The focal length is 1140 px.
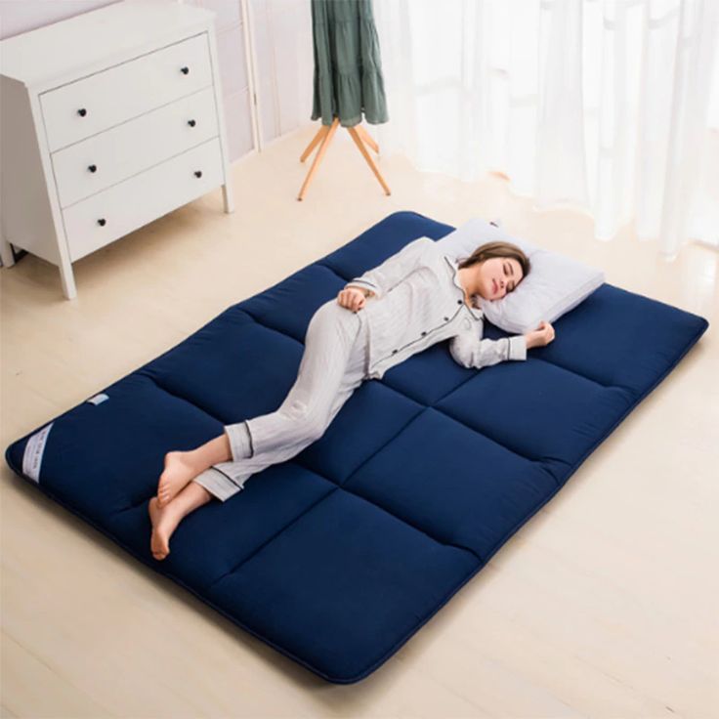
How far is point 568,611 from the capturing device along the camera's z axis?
100 inches

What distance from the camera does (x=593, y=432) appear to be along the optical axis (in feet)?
9.64

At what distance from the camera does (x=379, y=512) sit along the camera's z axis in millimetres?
2691

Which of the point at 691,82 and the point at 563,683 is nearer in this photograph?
the point at 563,683

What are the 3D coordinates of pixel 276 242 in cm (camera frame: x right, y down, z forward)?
(-29, -41, 395)

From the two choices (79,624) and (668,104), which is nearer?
(79,624)

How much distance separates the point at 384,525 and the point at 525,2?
2060 mm

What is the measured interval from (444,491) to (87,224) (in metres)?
1.55

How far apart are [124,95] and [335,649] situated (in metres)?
1.95

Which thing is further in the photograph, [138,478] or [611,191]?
[611,191]

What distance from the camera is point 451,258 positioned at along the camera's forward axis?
331 cm

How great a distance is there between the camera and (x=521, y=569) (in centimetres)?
265

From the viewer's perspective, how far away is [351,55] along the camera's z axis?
400cm

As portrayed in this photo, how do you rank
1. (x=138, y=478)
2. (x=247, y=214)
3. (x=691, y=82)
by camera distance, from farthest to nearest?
(x=247, y=214) → (x=691, y=82) → (x=138, y=478)

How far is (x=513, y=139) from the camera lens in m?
4.07

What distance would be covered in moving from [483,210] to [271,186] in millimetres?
816

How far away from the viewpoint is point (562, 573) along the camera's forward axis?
2633 mm

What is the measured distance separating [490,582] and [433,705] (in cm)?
37

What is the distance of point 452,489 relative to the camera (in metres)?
2.74

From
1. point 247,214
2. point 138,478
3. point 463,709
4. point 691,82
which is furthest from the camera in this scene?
point 247,214

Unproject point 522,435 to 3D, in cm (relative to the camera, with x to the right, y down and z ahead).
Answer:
(42, 19, 291)

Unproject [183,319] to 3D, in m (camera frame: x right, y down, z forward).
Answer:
(-0.55, -0.12, 3.55)

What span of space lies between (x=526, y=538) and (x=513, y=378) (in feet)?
1.72
